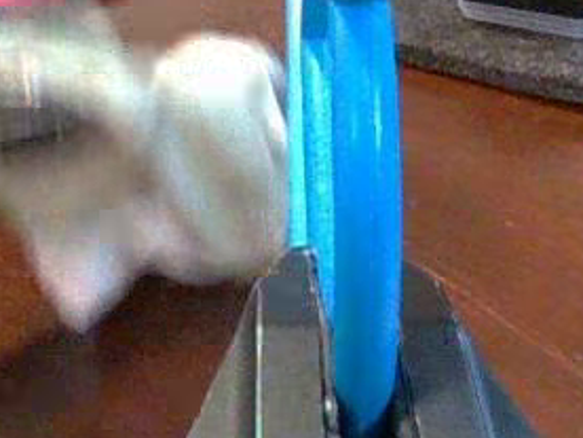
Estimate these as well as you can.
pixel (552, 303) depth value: 11.9 inches
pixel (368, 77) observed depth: 3.0 inches
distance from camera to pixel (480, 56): 16.8 inches
